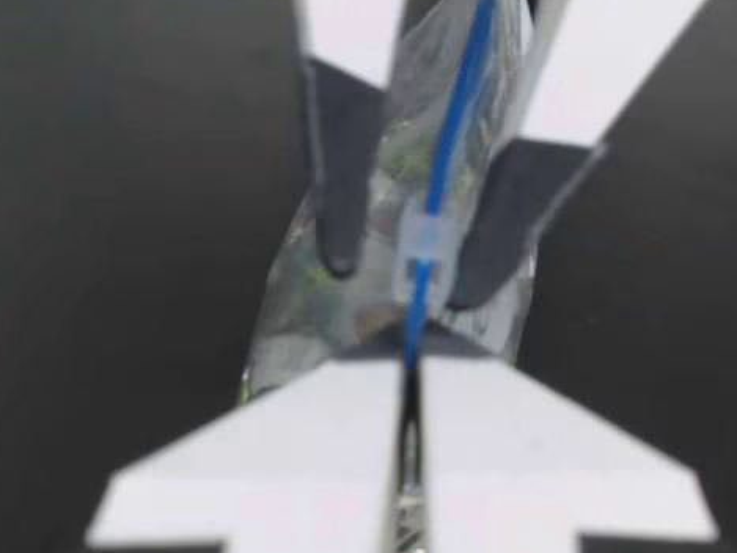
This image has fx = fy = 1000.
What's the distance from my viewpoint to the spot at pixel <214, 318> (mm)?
Estimated at 340 mm.
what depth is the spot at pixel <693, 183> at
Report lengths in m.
I'd say 0.402 m.
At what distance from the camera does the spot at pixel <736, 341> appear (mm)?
Close to 350 mm.
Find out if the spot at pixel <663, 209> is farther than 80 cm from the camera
no
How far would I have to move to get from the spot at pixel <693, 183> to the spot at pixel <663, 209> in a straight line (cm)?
Roughly 2.2 cm.
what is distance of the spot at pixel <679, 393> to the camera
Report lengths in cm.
Close to 33.4 cm.
